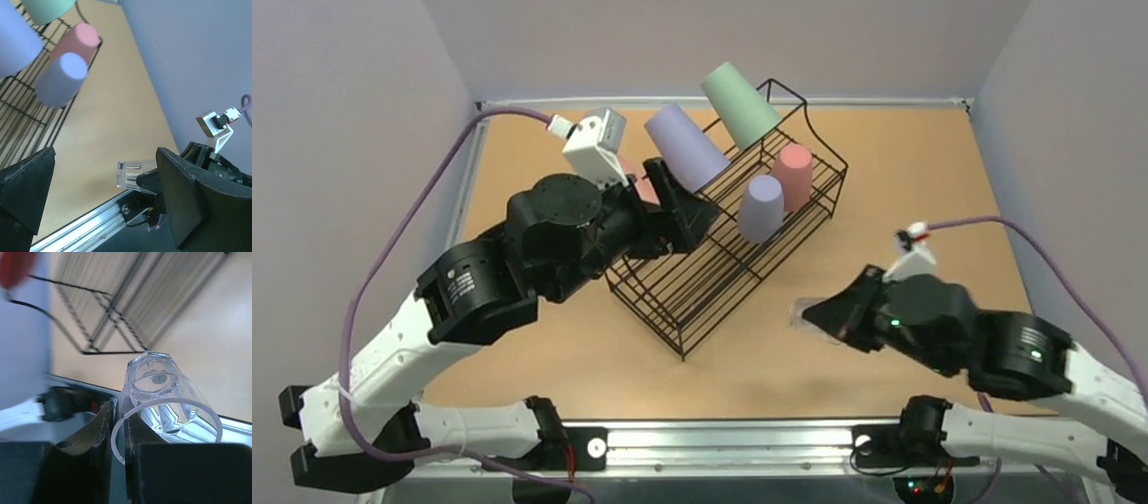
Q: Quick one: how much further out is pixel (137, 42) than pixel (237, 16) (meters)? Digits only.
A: 0.274
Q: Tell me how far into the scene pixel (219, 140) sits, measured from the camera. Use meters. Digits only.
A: 0.330
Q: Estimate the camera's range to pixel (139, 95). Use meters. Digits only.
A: 0.811
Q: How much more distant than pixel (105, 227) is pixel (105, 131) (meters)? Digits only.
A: 0.096
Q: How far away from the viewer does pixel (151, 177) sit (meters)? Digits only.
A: 0.346
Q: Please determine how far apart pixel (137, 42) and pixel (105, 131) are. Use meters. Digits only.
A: 0.479
